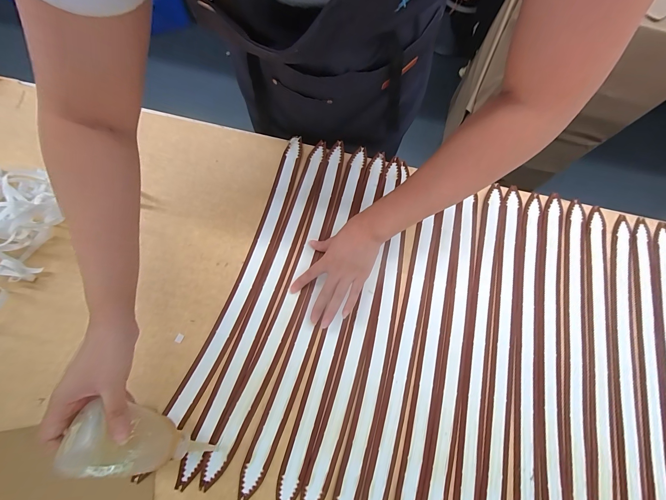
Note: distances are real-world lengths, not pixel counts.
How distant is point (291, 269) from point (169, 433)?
0.860 ft

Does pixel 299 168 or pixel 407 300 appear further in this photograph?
pixel 299 168

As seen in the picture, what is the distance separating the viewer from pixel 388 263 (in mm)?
484

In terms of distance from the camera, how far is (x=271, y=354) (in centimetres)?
44.0

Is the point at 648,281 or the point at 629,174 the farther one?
the point at 629,174

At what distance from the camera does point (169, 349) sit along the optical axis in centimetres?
43.1

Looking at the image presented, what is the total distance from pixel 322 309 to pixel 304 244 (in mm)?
114

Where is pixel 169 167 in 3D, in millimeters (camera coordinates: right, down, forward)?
(-289, -146, 505)

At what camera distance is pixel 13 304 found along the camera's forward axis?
1.427 feet

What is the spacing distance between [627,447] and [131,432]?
664mm

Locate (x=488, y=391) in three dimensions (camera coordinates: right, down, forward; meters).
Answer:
(0.237, 0.216, 0.436)

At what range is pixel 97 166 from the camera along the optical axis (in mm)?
301

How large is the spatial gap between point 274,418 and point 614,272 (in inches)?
23.85

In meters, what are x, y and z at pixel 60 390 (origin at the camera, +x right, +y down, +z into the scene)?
(-0.278, 0.144, 0.293)

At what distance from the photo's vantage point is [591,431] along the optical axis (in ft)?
1.388

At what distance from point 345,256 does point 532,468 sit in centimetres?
40.0

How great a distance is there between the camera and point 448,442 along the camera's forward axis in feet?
1.356

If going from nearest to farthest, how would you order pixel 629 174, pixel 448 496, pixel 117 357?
pixel 117 357
pixel 448 496
pixel 629 174

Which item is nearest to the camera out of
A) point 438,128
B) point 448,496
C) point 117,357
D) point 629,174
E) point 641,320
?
point 117,357

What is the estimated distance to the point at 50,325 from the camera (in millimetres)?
436

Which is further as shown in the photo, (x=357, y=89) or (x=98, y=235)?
(x=357, y=89)

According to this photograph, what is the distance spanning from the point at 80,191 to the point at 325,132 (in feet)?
1.244

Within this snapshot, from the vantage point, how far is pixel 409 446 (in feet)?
1.341
